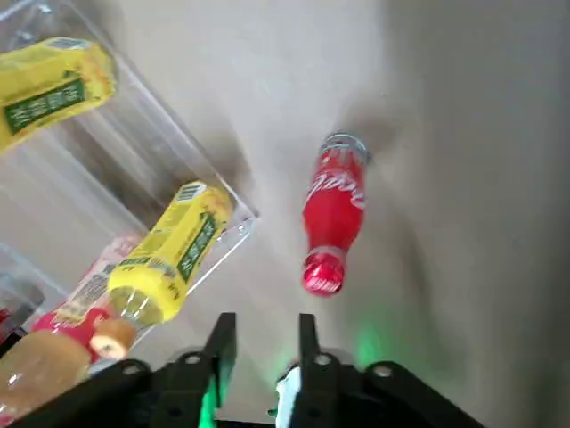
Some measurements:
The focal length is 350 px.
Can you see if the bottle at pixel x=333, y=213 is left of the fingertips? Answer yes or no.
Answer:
No
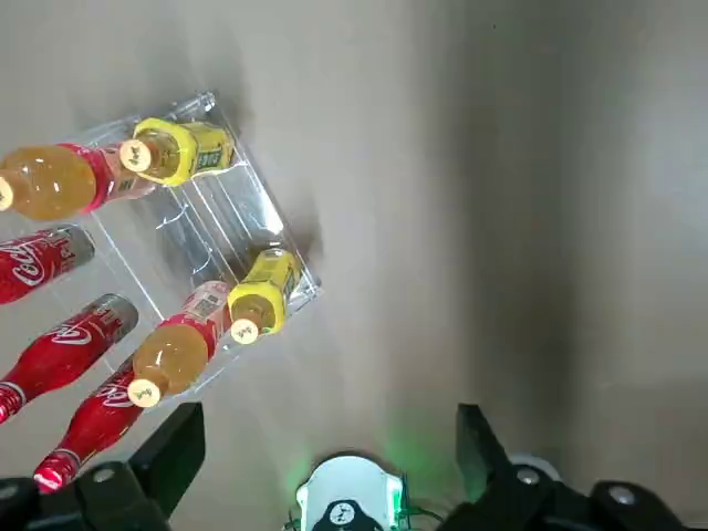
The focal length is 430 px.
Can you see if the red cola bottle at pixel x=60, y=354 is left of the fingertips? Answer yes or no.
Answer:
Yes
